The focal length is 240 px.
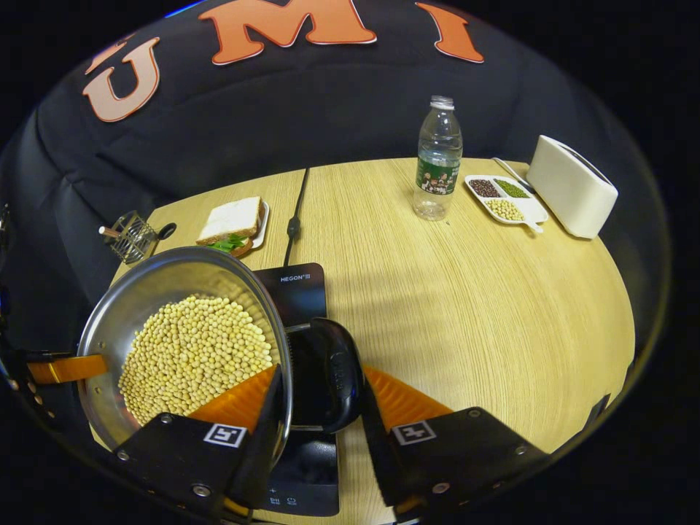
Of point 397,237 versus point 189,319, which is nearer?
point 189,319

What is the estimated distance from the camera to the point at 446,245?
334 mm

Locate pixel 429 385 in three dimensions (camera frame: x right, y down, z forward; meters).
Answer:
(0.091, 0.145, 0.207)

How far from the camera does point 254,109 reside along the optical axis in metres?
0.399

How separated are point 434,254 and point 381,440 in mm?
294

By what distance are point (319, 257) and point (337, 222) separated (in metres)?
0.086

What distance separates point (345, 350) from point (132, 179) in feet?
2.902

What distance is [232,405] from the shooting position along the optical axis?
7.8 cm

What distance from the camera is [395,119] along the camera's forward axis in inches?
18.50

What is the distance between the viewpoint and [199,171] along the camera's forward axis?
51.7cm

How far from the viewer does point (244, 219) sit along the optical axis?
33.3 centimetres

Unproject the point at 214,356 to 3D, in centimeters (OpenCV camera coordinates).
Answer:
(-11.1, 9.2, 15.8)

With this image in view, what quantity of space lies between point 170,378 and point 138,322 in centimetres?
9.6

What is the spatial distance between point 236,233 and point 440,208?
0.317 metres

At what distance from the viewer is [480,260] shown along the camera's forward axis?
0.310m

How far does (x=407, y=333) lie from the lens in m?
0.252

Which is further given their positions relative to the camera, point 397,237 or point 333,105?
point 333,105

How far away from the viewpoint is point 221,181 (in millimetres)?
561

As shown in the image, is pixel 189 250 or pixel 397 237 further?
pixel 397 237

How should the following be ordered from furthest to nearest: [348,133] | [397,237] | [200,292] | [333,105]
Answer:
1. [348,133]
2. [333,105]
3. [397,237]
4. [200,292]

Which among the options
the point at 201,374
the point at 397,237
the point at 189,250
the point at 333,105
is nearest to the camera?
the point at 201,374

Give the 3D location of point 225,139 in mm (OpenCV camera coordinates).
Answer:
(-298, -360, 452)

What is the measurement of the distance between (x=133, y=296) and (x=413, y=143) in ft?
2.227
